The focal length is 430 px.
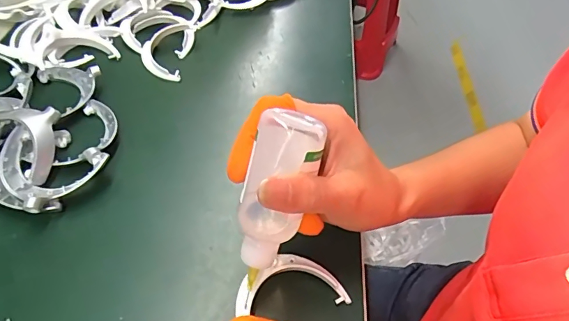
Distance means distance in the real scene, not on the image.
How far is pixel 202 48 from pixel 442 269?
35.3cm

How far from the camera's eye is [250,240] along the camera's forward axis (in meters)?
0.23

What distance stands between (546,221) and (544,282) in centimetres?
3.2

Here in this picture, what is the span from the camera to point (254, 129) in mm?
224

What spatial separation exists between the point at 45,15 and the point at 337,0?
31.3cm

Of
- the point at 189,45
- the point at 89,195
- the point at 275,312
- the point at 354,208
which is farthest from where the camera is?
the point at 189,45

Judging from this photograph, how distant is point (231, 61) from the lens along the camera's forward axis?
1.380 ft

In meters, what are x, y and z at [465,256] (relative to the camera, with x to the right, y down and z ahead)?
(0.213, 0.113, 0.501)

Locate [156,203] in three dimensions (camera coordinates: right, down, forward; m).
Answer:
(-0.092, 0.031, 0.306)

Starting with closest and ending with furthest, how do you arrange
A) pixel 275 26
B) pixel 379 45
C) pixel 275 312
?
pixel 275 312, pixel 275 26, pixel 379 45

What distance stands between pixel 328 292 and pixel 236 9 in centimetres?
33.1

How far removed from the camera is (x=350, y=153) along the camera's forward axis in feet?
0.77

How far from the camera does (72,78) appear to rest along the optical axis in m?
0.38

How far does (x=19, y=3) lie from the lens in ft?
1.46

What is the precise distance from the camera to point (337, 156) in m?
0.23

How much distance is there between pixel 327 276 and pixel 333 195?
0.08 m

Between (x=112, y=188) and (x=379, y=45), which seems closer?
(x=112, y=188)

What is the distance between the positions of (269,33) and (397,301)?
1.056ft

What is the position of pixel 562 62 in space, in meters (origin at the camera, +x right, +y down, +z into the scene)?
(0.212, -0.075, 0.325)

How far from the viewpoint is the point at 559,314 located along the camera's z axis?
0.20 meters

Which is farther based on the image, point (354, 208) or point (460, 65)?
point (460, 65)

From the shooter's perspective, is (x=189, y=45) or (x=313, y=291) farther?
(x=189, y=45)

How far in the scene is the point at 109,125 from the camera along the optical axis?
339 mm
